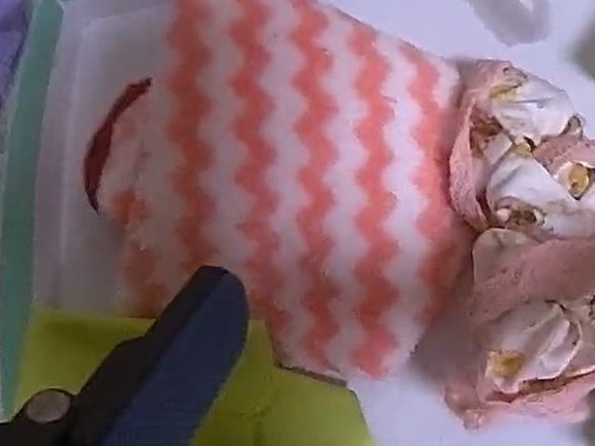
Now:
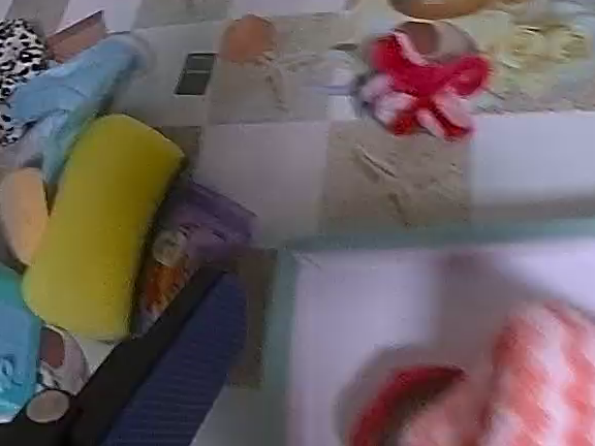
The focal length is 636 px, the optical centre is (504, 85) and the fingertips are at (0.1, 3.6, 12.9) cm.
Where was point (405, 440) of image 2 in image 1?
[113, 139]
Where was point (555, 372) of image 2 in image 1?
[220, 7]
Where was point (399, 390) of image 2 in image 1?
[127, 103]
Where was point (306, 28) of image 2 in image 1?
out of view
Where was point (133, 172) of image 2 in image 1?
out of view
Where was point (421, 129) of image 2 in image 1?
out of view
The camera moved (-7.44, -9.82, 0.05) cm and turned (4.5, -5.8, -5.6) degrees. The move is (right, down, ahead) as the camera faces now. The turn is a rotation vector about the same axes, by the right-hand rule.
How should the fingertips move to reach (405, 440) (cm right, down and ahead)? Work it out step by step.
Same point in image 1: (113, 139)
Lens distortion: too large to triangulate
Estimated depth ≈ 18.3 cm
Right of the camera ≈ -3.2 cm
Down from the camera ≈ 11.6 cm
From the fingertips = (right, down, depth) - fingertips = (-3.2, 11.6, 18.3) - (0.1, 3.6, 12.9) = (-3.3, 8.0, 5.4) cm
Between the fingers? no
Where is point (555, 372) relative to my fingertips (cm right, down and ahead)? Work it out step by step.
Same point in image 1: (220, 7)
Lens distortion: too large to triangulate
Estimated depth ≈ 16.8 cm
Right of the camera ≈ 1.4 cm
Down from the camera ≈ 8.2 cm
From the fingertips = (right, down, depth) - fingertips = (1.4, 8.2, 16.8) - (0.1, 3.6, 12.9) = (1.3, 4.6, 3.9) cm
Between the fingers? no
